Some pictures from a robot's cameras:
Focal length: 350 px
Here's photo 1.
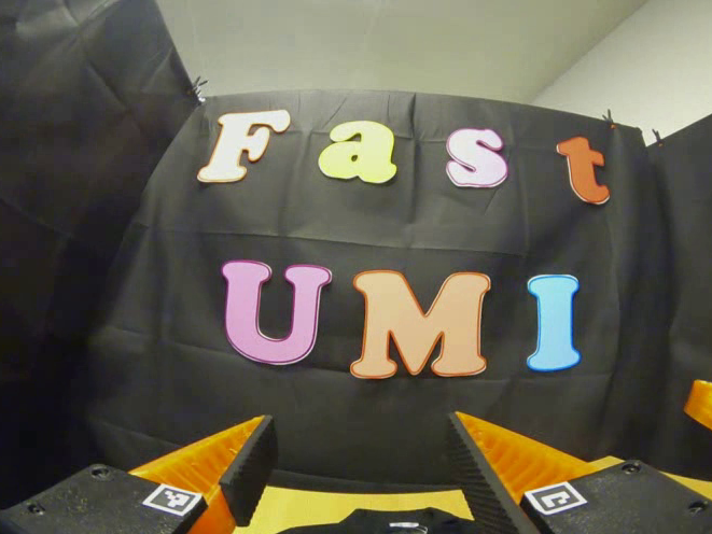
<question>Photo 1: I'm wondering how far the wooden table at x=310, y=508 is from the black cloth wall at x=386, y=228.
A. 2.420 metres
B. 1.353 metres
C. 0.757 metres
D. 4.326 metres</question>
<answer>C</answer>
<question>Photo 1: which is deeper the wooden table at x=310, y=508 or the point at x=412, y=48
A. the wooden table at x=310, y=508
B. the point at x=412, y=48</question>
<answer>B</answer>
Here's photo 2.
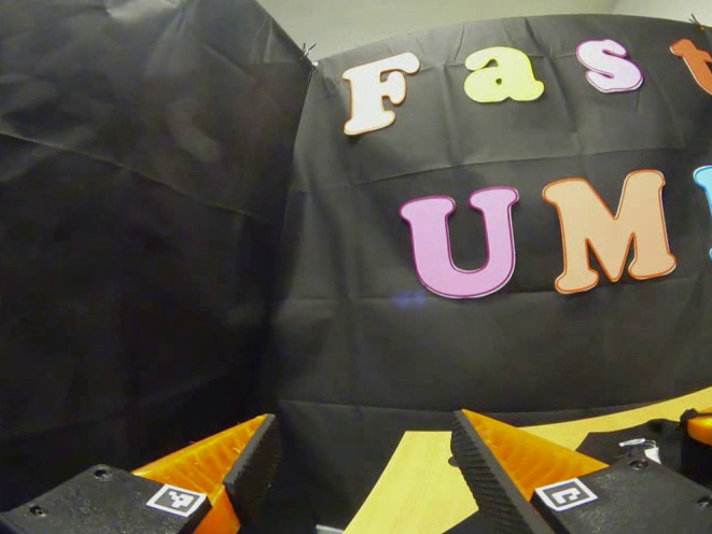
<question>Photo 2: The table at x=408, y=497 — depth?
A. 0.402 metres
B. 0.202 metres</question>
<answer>A</answer>
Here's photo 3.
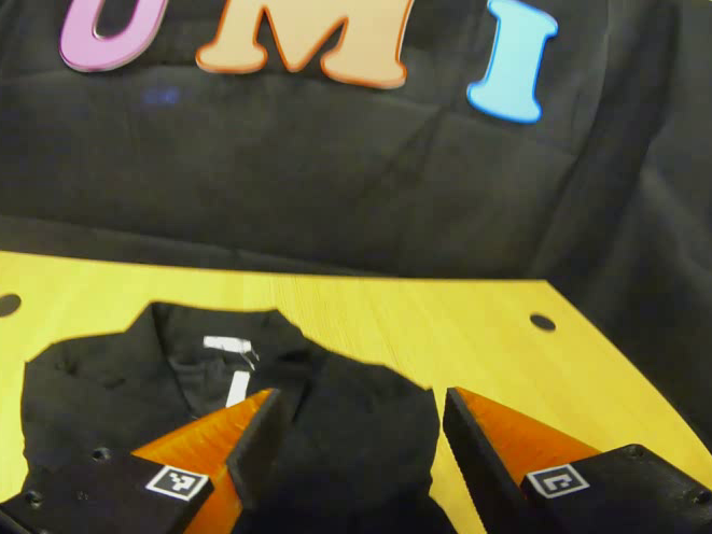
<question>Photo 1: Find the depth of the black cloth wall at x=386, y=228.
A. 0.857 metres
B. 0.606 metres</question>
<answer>A</answer>
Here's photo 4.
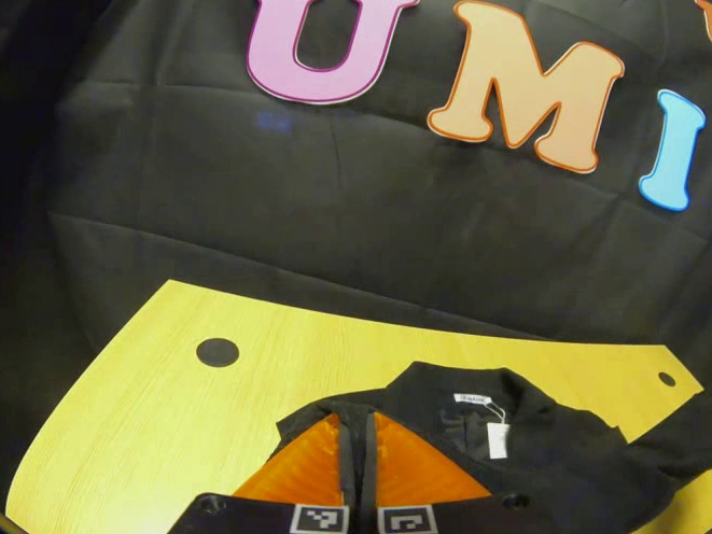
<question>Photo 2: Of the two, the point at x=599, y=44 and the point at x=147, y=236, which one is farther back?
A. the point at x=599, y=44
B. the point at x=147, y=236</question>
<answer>A</answer>
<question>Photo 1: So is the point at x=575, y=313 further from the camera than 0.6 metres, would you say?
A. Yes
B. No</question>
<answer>A</answer>
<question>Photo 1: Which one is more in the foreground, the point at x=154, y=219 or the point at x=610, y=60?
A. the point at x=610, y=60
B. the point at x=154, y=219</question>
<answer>B</answer>
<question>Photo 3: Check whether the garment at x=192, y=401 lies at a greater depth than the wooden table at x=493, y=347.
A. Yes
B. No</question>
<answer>B</answer>
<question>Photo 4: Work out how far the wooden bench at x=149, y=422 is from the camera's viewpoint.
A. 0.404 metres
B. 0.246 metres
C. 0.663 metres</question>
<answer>B</answer>
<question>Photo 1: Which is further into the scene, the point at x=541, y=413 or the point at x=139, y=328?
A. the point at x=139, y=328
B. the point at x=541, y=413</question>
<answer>A</answer>
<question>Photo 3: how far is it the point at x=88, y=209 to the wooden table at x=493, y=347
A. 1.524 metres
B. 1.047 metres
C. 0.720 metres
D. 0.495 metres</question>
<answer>C</answer>
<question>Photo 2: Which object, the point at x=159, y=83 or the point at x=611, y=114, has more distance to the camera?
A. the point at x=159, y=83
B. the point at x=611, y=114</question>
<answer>B</answer>
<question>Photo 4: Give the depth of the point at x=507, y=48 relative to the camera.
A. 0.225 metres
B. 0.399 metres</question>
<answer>B</answer>
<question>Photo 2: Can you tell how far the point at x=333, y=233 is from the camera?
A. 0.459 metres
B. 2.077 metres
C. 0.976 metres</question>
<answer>C</answer>
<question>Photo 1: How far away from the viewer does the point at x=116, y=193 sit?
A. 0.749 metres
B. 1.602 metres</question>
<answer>A</answer>
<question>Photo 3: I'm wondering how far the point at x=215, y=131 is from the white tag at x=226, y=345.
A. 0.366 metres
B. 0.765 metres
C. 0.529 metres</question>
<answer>A</answer>
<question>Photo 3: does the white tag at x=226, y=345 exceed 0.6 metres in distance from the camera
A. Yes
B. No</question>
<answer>B</answer>
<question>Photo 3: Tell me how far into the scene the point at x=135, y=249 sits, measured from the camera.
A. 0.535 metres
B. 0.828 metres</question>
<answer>A</answer>
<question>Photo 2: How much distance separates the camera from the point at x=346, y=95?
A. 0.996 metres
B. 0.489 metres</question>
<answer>A</answer>
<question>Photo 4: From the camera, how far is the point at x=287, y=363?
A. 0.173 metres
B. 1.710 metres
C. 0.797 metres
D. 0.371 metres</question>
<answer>D</answer>
